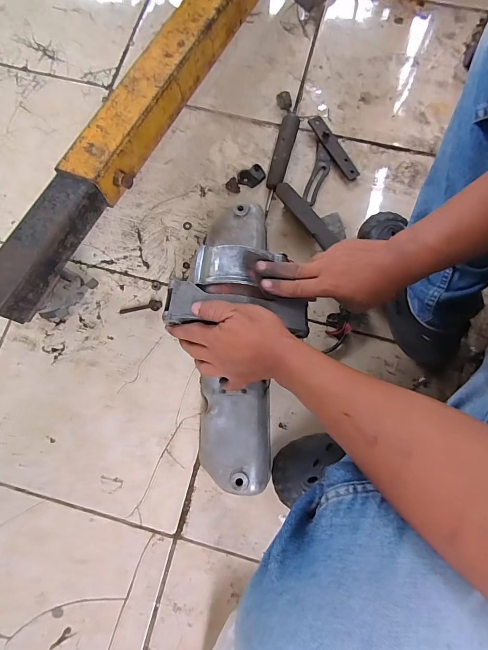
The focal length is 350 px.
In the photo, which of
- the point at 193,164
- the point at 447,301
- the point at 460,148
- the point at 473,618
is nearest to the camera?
the point at 473,618

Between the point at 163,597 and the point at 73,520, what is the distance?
188 mm

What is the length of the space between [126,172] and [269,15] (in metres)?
0.586

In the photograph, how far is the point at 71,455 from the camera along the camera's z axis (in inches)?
23.14

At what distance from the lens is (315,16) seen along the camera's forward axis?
0.822 m

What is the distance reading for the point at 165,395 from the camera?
61.0 centimetres

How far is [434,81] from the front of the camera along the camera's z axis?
761mm

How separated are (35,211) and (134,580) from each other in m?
0.585

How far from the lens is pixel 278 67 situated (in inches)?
30.51

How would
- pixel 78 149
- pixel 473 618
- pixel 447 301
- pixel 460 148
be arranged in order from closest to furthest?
1. pixel 473 618
2. pixel 460 148
3. pixel 447 301
4. pixel 78 149

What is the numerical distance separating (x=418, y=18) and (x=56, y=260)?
37.68 inches

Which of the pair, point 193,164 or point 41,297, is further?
point 193,164

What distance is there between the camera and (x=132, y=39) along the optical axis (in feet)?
2.588

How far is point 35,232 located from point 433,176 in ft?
1.886

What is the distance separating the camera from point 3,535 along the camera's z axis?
0.558 meters

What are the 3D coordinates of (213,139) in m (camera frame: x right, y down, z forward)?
(-0.065, -0.397, 0.740)

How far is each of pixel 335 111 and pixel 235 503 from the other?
2.648ft

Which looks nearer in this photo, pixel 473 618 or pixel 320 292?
pixel 473 618

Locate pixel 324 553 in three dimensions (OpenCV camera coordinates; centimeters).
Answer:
(5.0, 14.0, 21.2)

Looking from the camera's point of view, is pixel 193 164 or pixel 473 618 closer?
pixel 473 618

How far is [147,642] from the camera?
0.528 m

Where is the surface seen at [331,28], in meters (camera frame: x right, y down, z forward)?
(0.204, -0.693, 0.813)

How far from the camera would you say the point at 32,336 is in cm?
63.3
